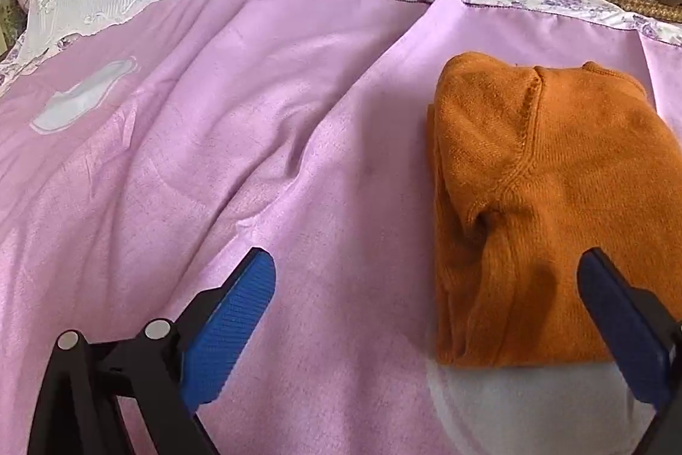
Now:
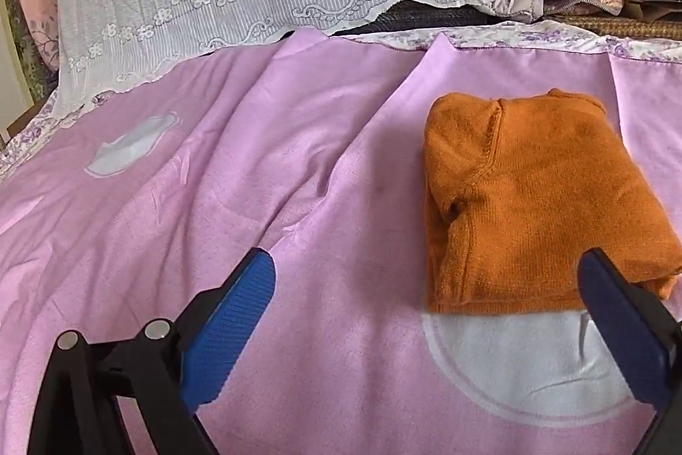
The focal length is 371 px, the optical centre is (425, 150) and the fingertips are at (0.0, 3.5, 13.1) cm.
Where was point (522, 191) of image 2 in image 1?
[574, 199]
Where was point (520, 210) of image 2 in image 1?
[573, 228]
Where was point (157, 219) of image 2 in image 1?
[90, 193]
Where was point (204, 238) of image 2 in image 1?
[134, 228]
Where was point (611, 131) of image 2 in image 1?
[664, 126]
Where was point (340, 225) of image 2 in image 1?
[315, 219]
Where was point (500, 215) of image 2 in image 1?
[552, 238]
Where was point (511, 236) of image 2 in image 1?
[566, 269]
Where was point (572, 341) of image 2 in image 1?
[620, 401]
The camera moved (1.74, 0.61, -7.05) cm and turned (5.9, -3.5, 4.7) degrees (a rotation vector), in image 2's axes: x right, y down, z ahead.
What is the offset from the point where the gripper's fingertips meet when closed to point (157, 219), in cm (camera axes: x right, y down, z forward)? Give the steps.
In image 1: (90, 193)
Lens distortion: too large to triangulate
Estimated depth ≈ 24.0 cm
Right of the camera ≈ -21.8 cm
Down from the camera ≈ 5.6 cm
From the fingertips = (right, down, depth) − fingertips = (-21.8, 5.6, 24.0) − (0.0, 3.5, 13.1) = (-21.8, 2.1, 10.9) cm
Between the fingers? no
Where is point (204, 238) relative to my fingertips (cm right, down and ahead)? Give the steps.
In image 1: (134, 228)
Lens distortion: too large to triangulate
Estimated depth ≈ 22.2 cm
Right of the camera ≈ -15.6 cm
Down from the camera ≈ 6.2 cm
From the fingertips = (right, down, depth) − fingertips = (-15.6, 6.2, 22.2) − (0.0, 3.5, 13.1) = (-15.6, 2.7, 9.1) cm
Between the fingers? no
